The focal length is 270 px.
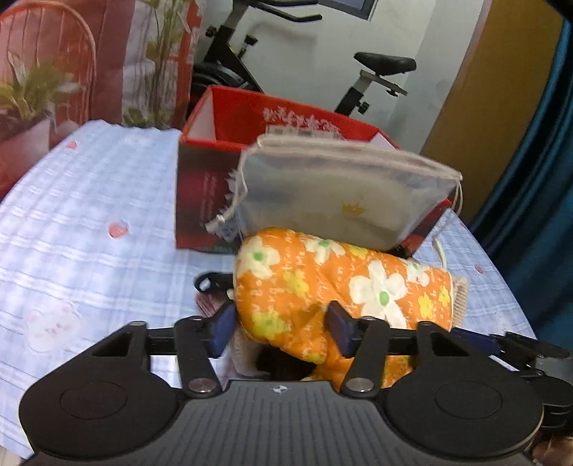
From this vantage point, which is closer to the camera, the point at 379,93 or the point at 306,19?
the point at 306,19

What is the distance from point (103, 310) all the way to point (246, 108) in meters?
0.351

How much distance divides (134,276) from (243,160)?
7.02 inches

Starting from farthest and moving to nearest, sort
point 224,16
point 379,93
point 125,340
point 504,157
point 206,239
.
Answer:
point 379,93 → point 224,16 → point 504,157 → point 206,239 → point 125,340

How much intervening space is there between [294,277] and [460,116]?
2.647 ft

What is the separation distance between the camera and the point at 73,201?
28.0 centimetres

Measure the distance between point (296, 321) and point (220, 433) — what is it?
10.7cm

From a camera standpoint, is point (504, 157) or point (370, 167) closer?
point (370, 167)

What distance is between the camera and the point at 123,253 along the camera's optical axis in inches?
10.03

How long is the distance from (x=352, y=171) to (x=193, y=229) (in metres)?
0.175

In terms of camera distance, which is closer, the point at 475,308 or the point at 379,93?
the point at 475,308

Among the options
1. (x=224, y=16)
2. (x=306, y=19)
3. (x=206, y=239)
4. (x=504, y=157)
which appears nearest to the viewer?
(x=206, y=239)

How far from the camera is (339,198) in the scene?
187mm

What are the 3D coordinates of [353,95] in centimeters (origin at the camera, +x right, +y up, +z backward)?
(28.3, 58.7, -91.7)

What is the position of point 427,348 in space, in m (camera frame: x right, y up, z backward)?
(0.047, -0.034, -0.072)

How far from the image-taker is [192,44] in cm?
73.9

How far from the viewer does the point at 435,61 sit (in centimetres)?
78.4

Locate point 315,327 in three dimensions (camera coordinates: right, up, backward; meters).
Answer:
(0.019, -0.049, -0.150)

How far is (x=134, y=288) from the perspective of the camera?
9.11 inches

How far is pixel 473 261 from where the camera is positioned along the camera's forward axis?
45.0cm

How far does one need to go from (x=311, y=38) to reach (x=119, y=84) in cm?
93.9

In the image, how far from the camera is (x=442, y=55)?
28.28 inches

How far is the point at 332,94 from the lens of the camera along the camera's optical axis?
1175 mm
